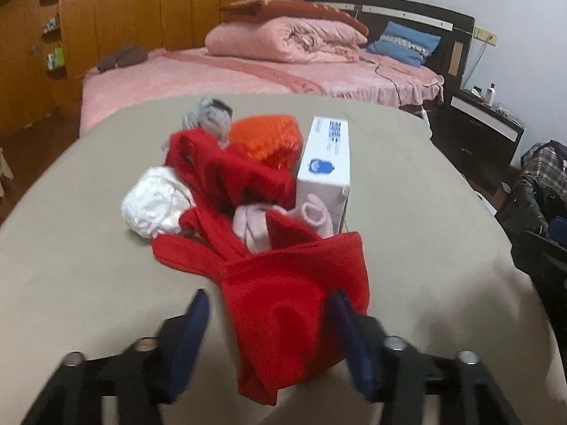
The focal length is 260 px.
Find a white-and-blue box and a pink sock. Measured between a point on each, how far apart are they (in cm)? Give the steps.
White-and-blue box: pixel (326, 165), depth ≈ 15.6 cm
Pink sock: pixel (254, 227), depth ≈ 14.8 cm
Difference across the image ≈ 5.8 cm
Depth difference = 15.6 - 14.8 = 0.8 cm
Total distance = √(difference across the image² + depth difference²) = √(5.8² + 0.8²) = 5.9 cm
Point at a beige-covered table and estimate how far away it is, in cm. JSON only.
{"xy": [56, 276], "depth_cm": 14.8}
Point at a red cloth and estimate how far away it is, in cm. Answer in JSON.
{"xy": [283, 310], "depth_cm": 10.6}
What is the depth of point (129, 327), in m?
0.130
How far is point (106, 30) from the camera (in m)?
1.826
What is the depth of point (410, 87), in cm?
106.6
